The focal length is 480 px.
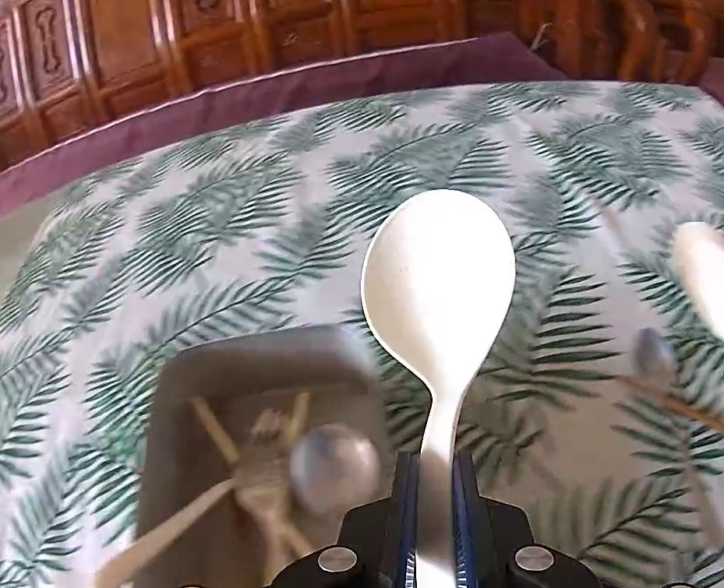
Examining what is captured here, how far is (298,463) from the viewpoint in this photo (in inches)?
9.16

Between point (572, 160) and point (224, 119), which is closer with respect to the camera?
point (572, 160)

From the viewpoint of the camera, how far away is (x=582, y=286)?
31.1cm

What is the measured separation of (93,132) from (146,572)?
1.237 m

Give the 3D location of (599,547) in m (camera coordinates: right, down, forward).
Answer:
(0.114, 0.123, 0.189)

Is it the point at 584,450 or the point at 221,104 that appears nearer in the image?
the point at 584,450

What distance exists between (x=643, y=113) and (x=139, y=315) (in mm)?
602

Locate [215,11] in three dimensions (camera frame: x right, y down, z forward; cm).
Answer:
(-39.2, -71.6, 102.2)

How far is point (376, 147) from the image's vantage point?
48.5 cm

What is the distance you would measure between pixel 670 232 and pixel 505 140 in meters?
0.200

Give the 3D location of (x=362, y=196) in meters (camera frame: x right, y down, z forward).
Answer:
(-0.001, -0.087, 0.423)

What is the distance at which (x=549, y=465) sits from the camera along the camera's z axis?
0.742 feet

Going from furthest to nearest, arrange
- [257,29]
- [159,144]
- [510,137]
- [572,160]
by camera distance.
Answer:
[257,29] > [159,144] > [510,137] > [572,160]

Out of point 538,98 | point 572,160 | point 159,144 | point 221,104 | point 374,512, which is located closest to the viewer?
point 374,512

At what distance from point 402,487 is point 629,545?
168mm

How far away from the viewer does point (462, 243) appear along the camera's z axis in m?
0.148

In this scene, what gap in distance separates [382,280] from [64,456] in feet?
0.905

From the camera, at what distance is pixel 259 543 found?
22.2cm

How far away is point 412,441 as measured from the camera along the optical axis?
0.824ft

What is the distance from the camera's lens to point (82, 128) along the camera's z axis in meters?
1.139

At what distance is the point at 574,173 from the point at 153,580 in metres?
0.453

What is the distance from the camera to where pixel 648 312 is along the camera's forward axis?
0.286 metres

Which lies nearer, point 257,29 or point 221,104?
point 221,104
